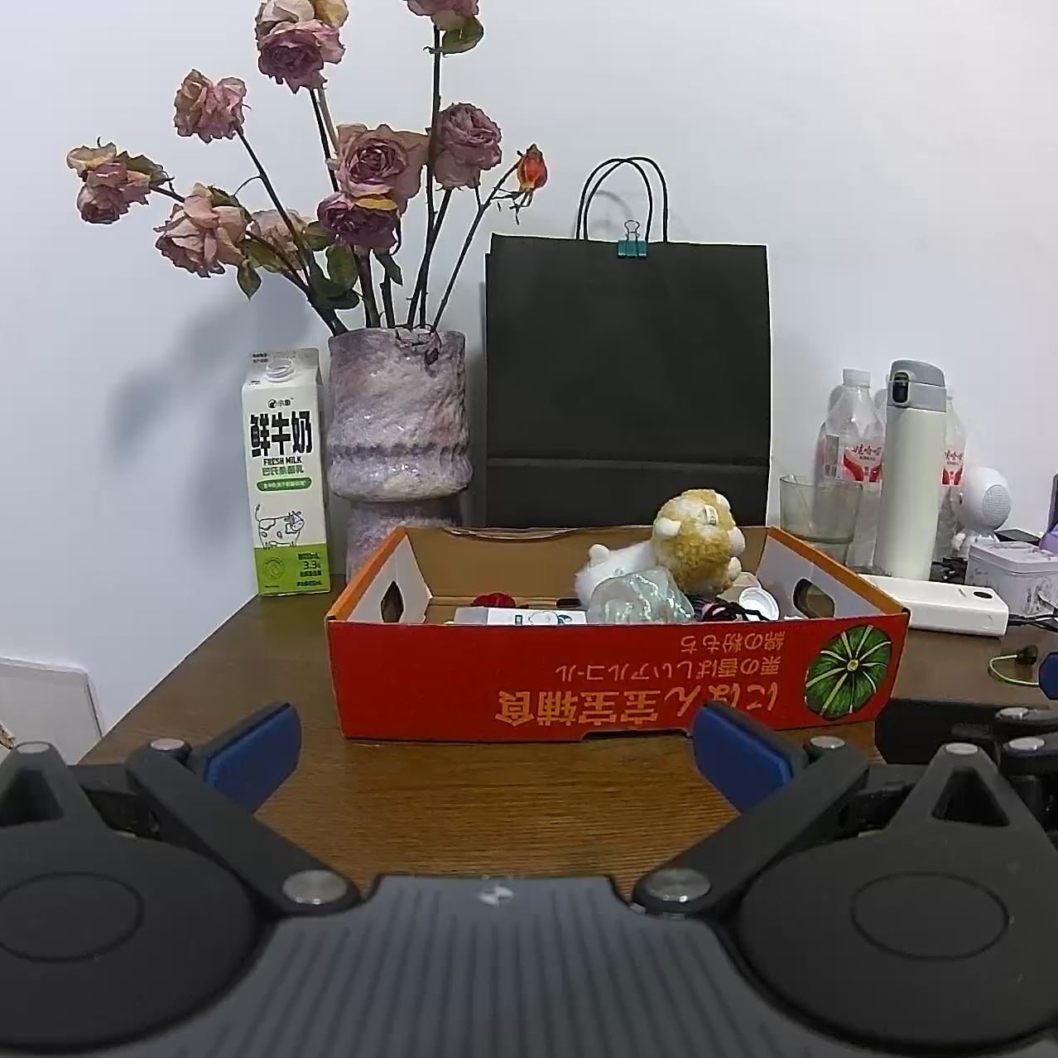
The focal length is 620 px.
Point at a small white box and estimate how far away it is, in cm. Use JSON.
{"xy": [1021, 573], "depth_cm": 42.8}
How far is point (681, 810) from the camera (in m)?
0.26
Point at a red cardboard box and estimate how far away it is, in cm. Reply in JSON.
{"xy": [414, 674], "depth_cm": 31.3}
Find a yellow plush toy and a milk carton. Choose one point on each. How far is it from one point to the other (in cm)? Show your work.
Yellow plush toy: at (694, 536), depth ≈ 37.8 cm
Milk carton: at (281, 394), depth ≈ 53.0 cm
Offset in the image plane ≈ 35.1 cm
Depth offset = 53.0 - 37.8 = 15.2 cm
Straight-line distance = √(offset in the image plane² + depth offset²) = √(35.1² + 15.2²) = 38.2 cm
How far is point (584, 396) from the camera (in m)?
0.52
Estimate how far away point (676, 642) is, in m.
0.30
